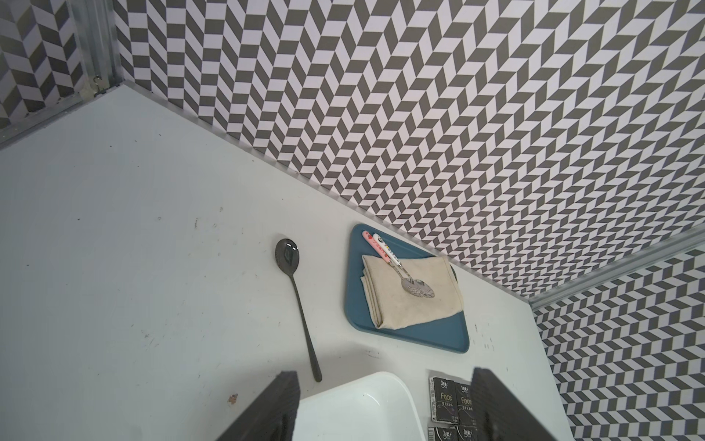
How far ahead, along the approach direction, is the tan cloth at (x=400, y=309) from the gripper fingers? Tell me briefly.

11.7 inches more.

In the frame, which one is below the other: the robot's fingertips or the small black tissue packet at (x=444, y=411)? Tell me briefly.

The small black tissue packet at (x=444, y=411) appears below the robot's fingertips in the frame.

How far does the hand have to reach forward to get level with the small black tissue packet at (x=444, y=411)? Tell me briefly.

7.3 inches along the approach axis.

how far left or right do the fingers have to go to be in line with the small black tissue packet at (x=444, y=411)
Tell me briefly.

Something like 5.1 inches to the right.

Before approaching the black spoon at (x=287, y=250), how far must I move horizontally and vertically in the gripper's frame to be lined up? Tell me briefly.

Go 5.3 inches to the left and 5.0 inches down.

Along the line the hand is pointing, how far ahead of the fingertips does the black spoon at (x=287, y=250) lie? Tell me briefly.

Close to 11.6 inches.

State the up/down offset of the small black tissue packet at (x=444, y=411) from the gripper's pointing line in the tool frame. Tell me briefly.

Shift 14.1 inches down to line up.

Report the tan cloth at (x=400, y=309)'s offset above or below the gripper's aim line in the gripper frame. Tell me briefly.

Go 10.0 inches down.

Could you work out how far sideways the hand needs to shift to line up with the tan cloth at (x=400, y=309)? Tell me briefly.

Roughly 2.4 inches to the right.

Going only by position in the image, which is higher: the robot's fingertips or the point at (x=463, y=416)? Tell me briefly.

The robot's fingertips are higher in the image.

